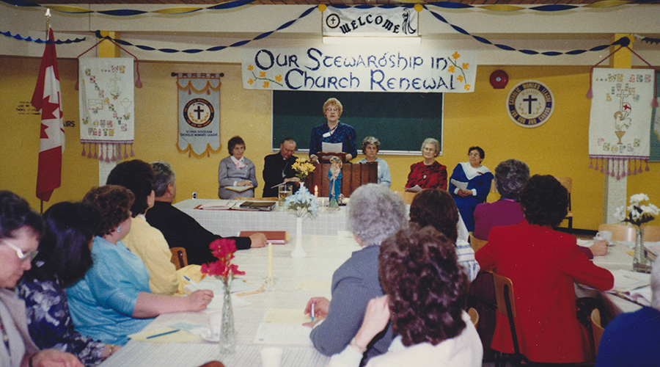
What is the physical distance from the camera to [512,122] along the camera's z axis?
7207mm

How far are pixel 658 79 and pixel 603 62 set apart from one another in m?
1.03

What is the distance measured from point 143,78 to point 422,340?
284 inches

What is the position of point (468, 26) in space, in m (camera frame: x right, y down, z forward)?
(1.79, -2.04, 6.06)

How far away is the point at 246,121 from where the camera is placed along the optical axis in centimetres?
740

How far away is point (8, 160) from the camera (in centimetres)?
715

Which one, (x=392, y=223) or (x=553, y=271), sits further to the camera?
(x=553, y=271)

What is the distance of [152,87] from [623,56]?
6719mm

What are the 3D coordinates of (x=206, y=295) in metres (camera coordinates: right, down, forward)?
(-0.53, 0.48, 2.02)

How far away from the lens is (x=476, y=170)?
6199mm

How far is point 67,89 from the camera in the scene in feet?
23.7

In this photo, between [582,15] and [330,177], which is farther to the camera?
[582,15]

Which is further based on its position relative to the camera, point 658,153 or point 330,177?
point 658,153

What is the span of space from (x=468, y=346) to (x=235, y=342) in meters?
0.80

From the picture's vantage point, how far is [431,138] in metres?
6.64

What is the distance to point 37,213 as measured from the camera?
1562 millimetres

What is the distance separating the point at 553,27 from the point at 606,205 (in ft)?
8.08

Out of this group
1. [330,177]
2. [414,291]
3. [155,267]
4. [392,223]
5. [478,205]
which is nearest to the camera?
[414,291]

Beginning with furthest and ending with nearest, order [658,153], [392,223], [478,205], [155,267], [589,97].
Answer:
[658,153] > [589,97] > [478,205] > [155,267] > [392,223]

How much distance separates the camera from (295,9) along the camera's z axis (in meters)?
6.15

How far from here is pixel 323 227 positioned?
4.06 metres

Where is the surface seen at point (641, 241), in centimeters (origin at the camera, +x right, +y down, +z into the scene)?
(182, 34, 273)

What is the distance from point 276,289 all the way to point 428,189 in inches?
37.2
